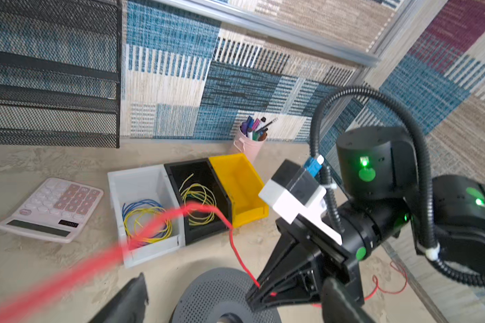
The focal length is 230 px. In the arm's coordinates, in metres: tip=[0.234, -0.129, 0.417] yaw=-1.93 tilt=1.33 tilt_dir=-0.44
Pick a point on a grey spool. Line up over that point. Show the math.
Grey spool: pixel (213, 296)
Spot straight below the gripper: below the picture
Offset right in the picture ≈ 0.080 m
Offset up in the picture ≈ 0.124 m
Picture right, in the arm's axes = (cos(yaw), sin(yaw)) = (cos(-1.93), sin(-1.93)) = (-0.352, -0.936)
Picture up, in the arm's axes = (-sin(yaw), cos(yaw)) = (0.936, -0.352)
Move = offset right * picture right + offset up * picture up = 0.080 * (-0.352, -0.936) + 0.124 * (0.936, -0.352) = (0.088, -0.119) m
Goal = tip + move = (0.234, -0.129) + (0.088, -0.119) = (0.322, -0.248) m
Distance to move = sqrt(0.088^2 + (-0.119)^2) = 0.148 m
Lined up already (within 0.02 m)? 0.148 >= 0.02, so no
